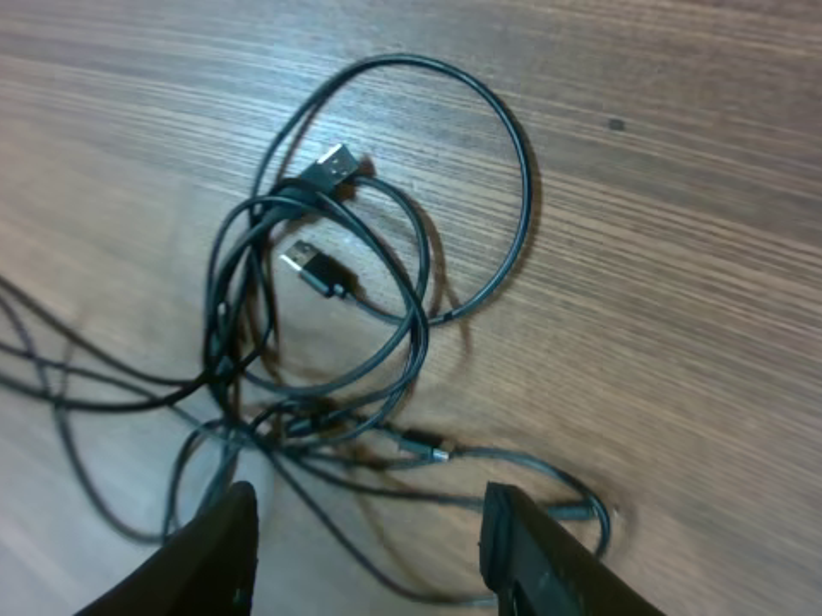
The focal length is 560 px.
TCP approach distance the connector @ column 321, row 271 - 14.9 centimeters.
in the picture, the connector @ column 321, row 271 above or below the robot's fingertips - Above.
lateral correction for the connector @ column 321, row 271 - Left.
